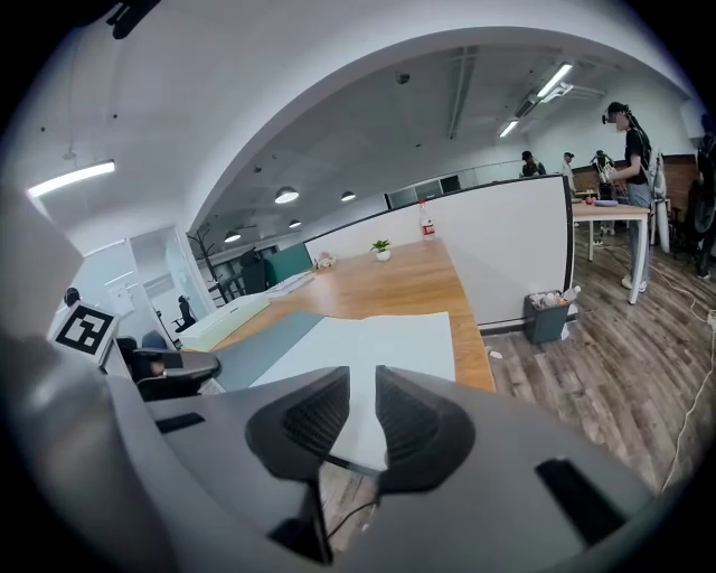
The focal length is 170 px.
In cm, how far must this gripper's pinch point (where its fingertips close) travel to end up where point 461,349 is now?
14.5

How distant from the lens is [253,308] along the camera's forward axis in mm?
574

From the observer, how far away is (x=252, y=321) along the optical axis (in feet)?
1.696

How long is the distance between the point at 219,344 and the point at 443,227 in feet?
3.666

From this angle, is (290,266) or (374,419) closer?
(374,419)

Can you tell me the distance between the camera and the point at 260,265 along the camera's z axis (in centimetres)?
156.6

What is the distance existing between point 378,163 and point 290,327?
237.41 inches

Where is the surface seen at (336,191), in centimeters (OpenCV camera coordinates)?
(-92.3, -323.6, 542.9)

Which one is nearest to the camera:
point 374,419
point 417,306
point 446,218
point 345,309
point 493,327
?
point 374,419

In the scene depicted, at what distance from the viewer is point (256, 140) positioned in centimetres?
116.0

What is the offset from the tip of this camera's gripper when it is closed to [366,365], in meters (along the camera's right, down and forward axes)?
(0.011, 0.044, 0.086)

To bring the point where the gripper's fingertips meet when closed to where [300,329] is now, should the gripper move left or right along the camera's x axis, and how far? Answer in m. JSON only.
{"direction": "left", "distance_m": 0.125}

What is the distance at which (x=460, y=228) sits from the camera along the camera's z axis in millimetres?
842

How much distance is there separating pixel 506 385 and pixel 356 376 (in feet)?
3.276

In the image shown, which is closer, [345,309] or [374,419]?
[374,419]

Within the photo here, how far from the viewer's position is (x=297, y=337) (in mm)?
309

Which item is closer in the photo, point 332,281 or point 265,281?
point 332,281

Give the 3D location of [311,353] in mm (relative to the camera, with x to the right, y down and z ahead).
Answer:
(-80, 107, 249)

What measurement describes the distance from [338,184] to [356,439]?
6.368m

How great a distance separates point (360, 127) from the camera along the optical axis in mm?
3034

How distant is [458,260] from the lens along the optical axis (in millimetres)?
919

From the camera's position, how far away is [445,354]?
16.9 cm

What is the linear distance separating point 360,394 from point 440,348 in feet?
0.335

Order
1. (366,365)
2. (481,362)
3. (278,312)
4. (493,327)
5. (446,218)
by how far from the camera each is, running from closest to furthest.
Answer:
(481,362) < (366,365) < (278,312) < (446,218) < (493,327)

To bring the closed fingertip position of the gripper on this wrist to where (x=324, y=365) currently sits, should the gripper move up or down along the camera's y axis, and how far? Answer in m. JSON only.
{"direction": "down", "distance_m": 0.056}

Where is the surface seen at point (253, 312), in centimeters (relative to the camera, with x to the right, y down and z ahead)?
(-41.2, 10.5, 57.0)

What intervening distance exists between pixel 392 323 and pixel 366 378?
105 mm
